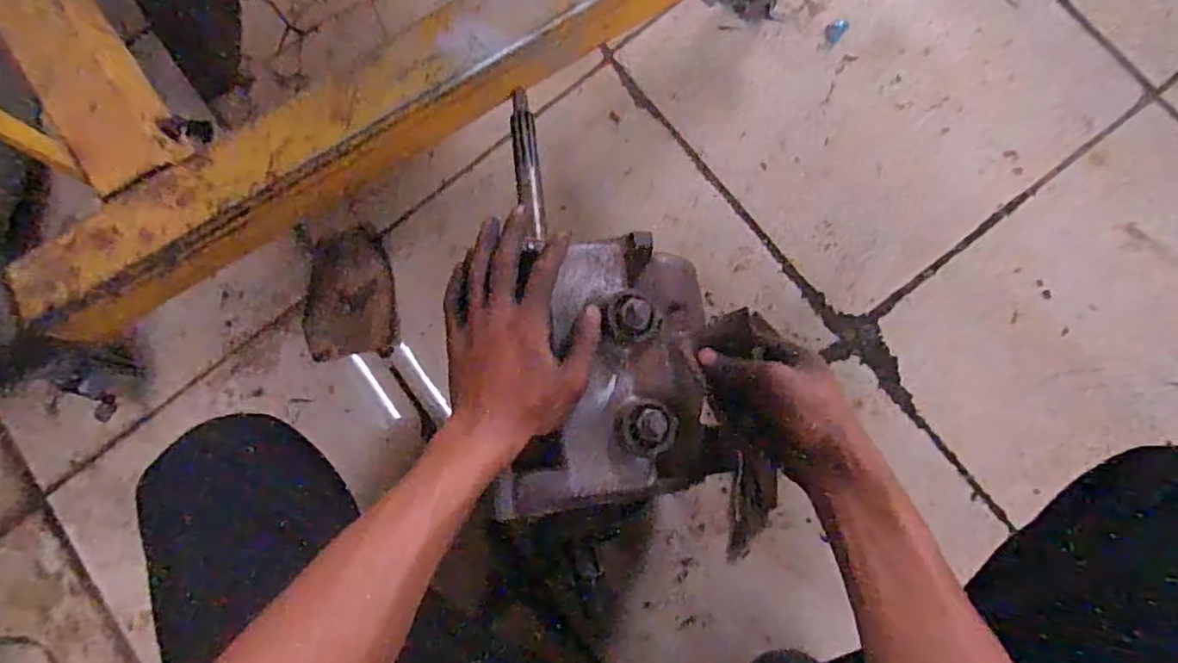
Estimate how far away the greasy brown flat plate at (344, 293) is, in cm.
70.3
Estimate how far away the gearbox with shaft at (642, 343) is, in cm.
50.3
